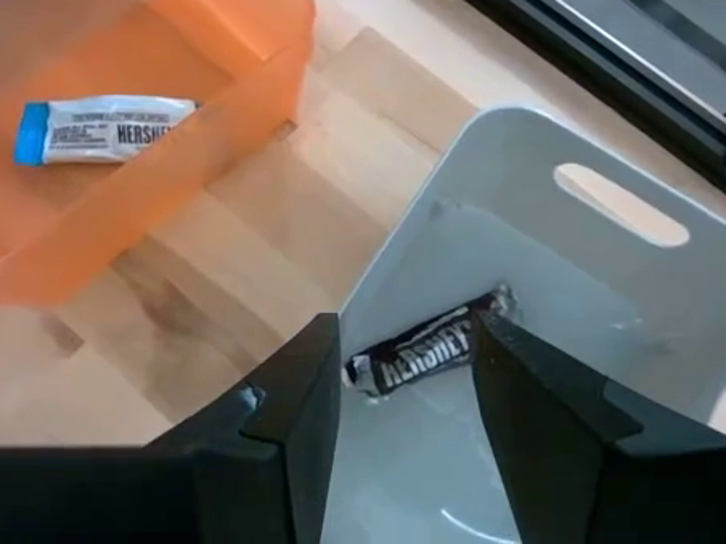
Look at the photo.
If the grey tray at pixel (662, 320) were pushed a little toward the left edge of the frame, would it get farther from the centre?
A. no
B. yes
A. no
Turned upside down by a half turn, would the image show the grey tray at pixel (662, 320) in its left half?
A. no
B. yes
B. yes
